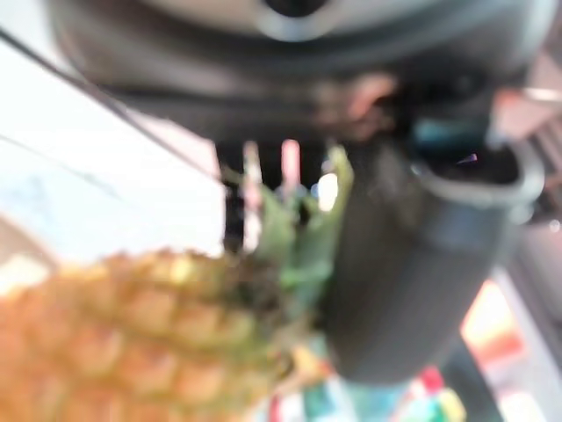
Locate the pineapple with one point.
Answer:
(113, 334)

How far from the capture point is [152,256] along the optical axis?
91 millimetres

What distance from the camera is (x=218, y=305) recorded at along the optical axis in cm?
8.4

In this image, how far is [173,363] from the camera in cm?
6.9

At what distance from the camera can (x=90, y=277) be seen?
0.079 m

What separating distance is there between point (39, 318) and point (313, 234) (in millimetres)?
81

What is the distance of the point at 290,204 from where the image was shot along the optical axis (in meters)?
0.111

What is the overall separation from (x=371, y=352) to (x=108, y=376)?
65 millimetres

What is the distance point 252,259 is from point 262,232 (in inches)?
0.43

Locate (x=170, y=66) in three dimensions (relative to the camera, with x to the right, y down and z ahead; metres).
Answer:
(-0.021, -0.027, 0.046)

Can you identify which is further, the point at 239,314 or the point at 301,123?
the point at 239,314

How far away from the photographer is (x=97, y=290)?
0.075 metres

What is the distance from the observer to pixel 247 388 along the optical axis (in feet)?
0.261

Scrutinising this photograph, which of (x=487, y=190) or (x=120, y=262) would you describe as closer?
(x=487, y=190)

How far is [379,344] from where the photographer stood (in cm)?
6.7

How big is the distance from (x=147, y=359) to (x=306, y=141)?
6.8 cm

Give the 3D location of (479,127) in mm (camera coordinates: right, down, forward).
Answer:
(35, -18, 51)

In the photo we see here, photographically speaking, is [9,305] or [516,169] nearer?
[516,169]
